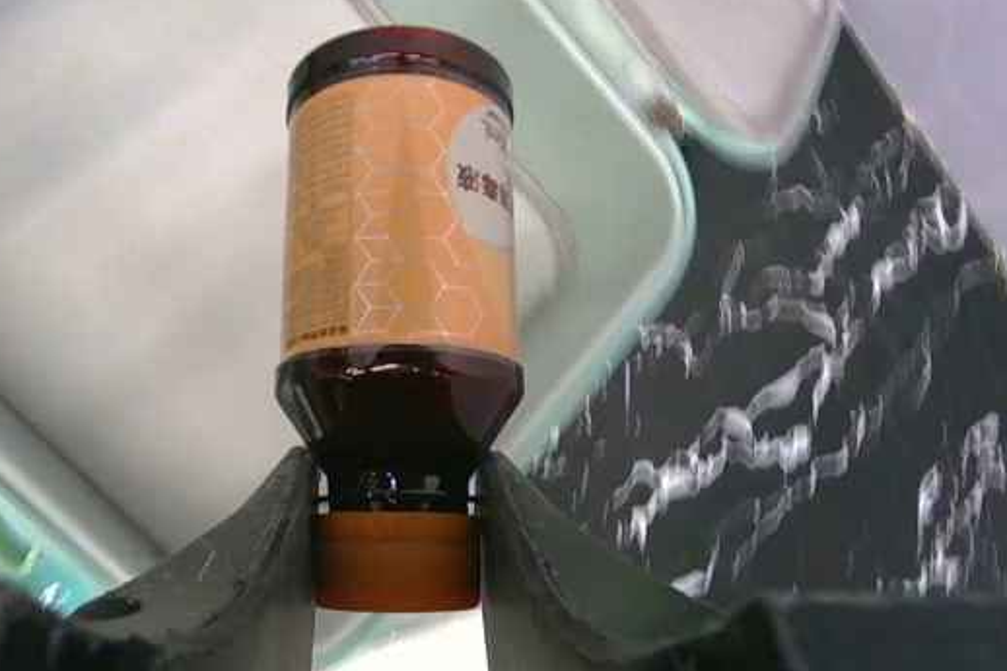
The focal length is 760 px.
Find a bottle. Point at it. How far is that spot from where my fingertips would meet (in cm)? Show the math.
Where the fingertips would meet: pixel (403, 471), depth: about 14.9 cm
Bottle: pixel (397, 378), depth: about 12.0 cm
Forward = object depth - fingertip depth = 12.0 - 14.9 = -2.9 cm
Right of the fingertips: about -0.1 cm
Down from the fingertips: about -1.8 cm
Straight-line distance = sqrt(forward^2 + right^2 + down^2) = sqrt((-2.9)^2 + (-0.1)^2 + (-1.8)^2) = 3.4 cm
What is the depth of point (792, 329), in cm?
37.3
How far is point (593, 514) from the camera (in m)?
0.329
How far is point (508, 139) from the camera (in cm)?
14.4
